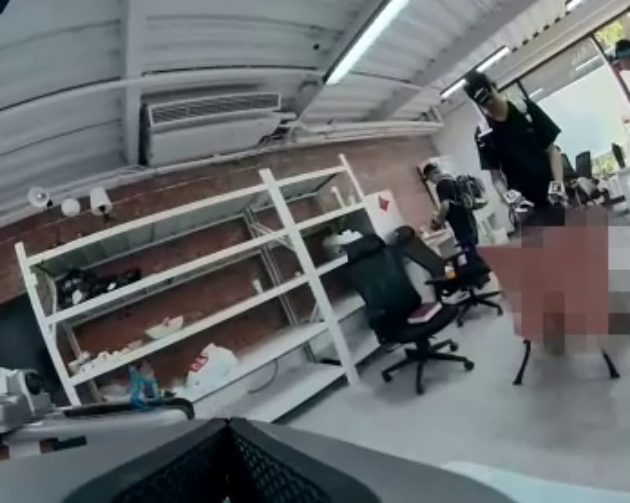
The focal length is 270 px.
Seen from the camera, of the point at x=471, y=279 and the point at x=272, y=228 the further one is the point at x=272, y=228.
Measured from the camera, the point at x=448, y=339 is 2.3 m away.
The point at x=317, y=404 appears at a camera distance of 2.1 m.
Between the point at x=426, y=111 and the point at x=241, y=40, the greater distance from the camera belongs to the point at x=426, y=111.
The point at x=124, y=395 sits 1.3 m from the camera.
